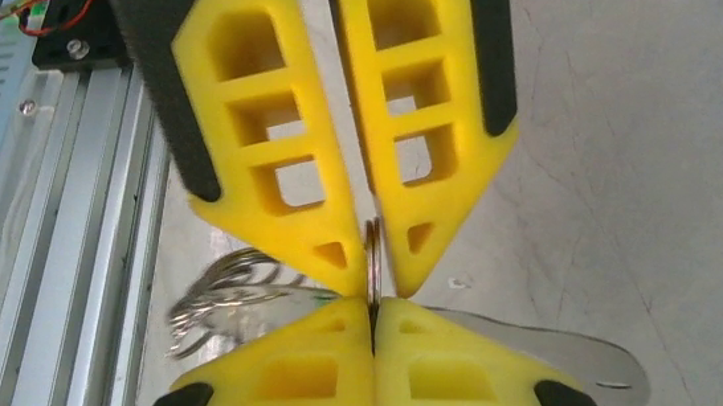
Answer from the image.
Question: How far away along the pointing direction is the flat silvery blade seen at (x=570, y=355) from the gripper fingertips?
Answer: 104 millimetres

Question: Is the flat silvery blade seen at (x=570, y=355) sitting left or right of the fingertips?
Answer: right

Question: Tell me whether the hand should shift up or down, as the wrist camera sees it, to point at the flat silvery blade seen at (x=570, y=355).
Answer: down

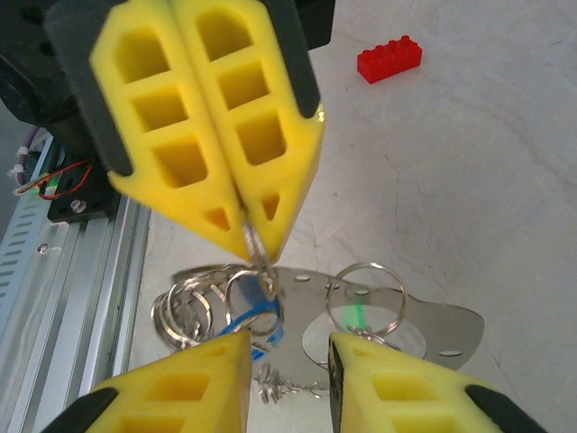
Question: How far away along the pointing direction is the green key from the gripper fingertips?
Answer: 128 millimetres

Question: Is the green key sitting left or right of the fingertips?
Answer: right

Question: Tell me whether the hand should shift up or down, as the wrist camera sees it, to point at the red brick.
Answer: up

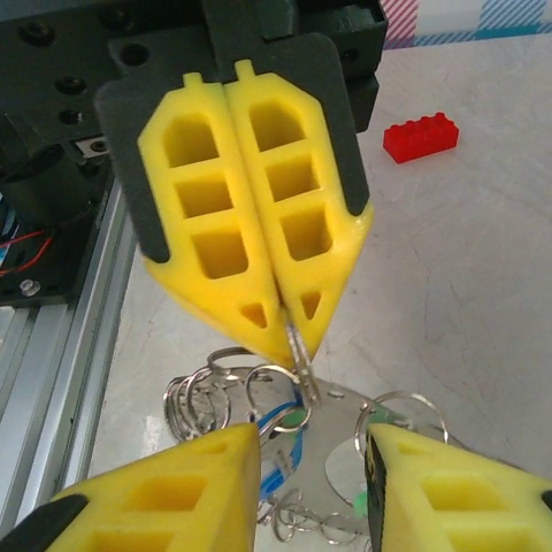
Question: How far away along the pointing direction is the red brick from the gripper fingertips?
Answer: 364 millimetres

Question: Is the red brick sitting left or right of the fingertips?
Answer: right

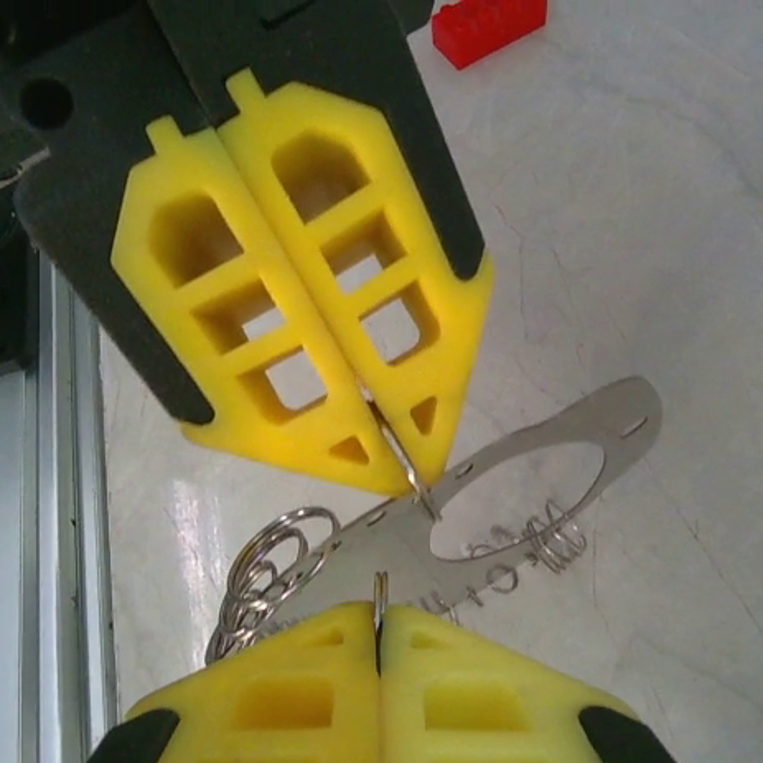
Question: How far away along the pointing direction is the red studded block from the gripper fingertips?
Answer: 372 millimetres

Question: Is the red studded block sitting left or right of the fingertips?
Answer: right

